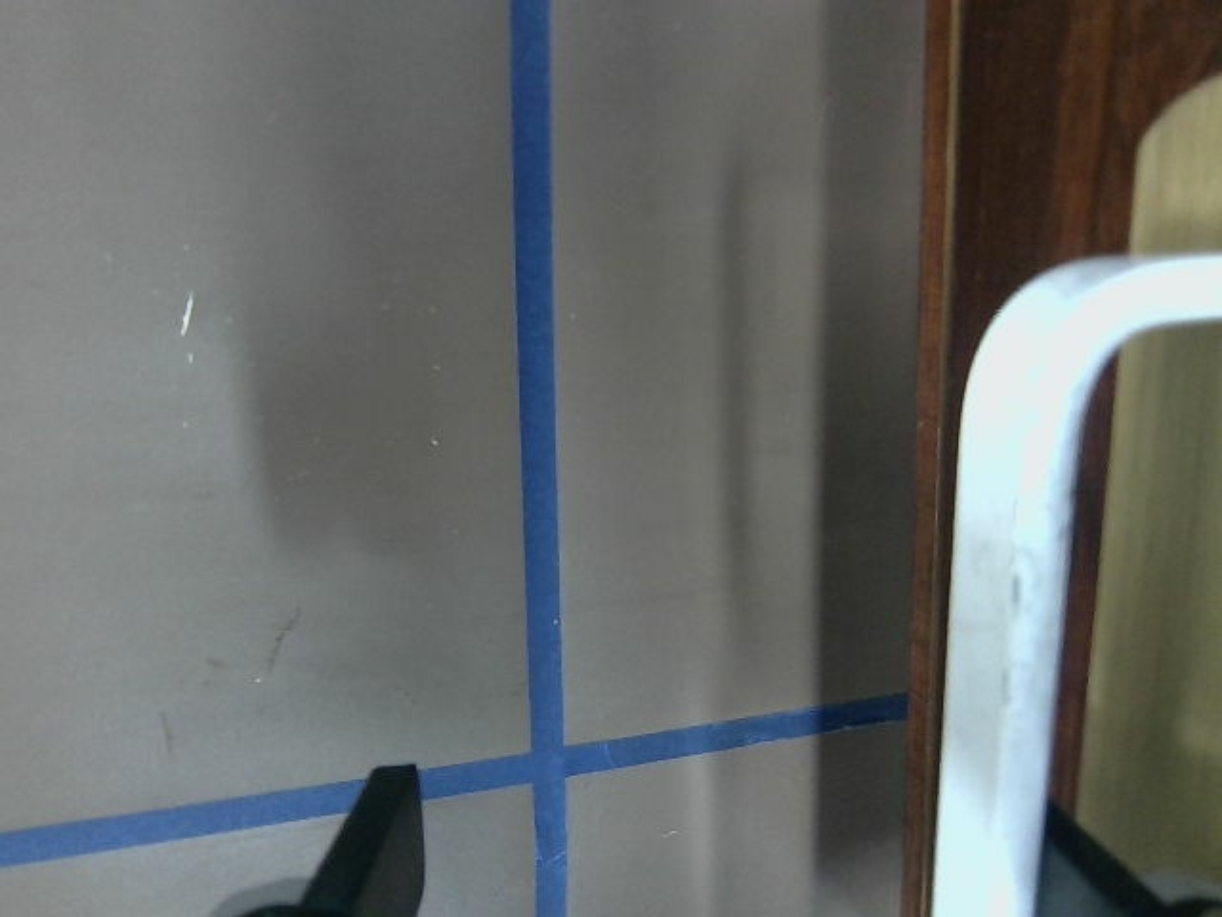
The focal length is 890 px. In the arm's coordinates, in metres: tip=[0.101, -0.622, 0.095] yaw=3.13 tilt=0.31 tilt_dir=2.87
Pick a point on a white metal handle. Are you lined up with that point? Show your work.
White metal handle: pixel (1003, 574)
Where the gripper would land: (555, 596)
Gap right in the picture ≈ 0.034 m
Gap up in the picture ≈ 0.045 m
Picture right, in the arm's axes = (cos(yaw), sin(yaw)) = (cos(3.13), sin(3.13)) = (-1.000, 0.012)
Picture up, in the arm's axes = (-sin(yaw), cos(yaw)) = (-0.012, -1.000)
Move = gap right × picture right + gap up × picture up = 0.034 × (-1.000, 0.012) + 0.045 × (-0.012, -1.000) = (-0.035, -0.045) m
New position = tip + move = (0.101, -0.622) + (-0.035, -0.045) = (0.066, -0.667) m
Distance to move = √((-0.035)² + (-0.045)²) = 0.057 m
Lined up (within 0.02 m)? 0.057 ≥ 0.02, so no
